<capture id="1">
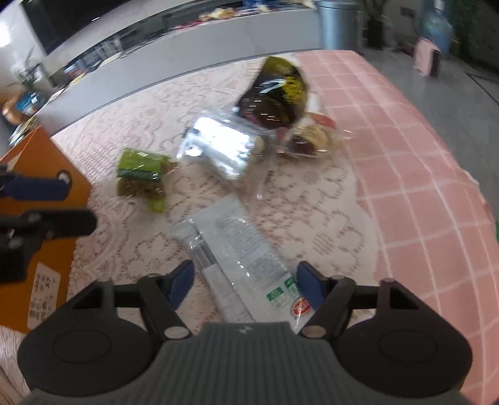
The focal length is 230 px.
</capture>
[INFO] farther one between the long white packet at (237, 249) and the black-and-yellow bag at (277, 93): The black-and-yellow bag
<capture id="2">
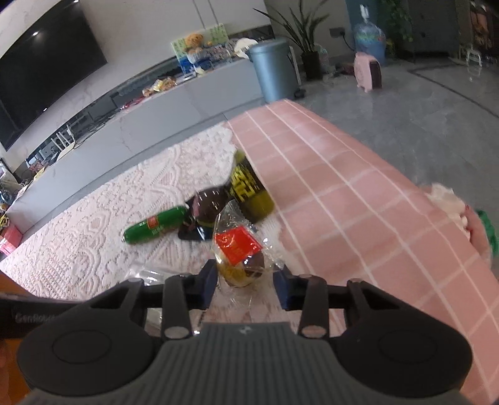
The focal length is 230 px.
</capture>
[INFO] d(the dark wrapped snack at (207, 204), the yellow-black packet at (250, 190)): 0.041 m
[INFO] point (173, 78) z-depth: 1.413 m
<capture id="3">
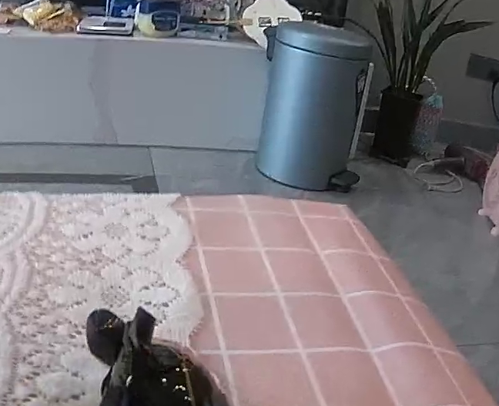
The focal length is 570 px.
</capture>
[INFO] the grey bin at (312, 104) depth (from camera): 1.396 m
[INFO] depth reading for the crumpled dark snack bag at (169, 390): 0.124 m
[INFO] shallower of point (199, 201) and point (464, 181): Point (199, 201)
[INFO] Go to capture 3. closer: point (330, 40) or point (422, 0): Point (330, 40)
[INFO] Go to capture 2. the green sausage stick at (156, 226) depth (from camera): 0.231 m
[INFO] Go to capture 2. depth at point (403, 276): 0.138 m
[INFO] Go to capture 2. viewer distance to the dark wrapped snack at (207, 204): 0.214 m
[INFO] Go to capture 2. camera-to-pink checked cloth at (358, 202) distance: 0.195 m
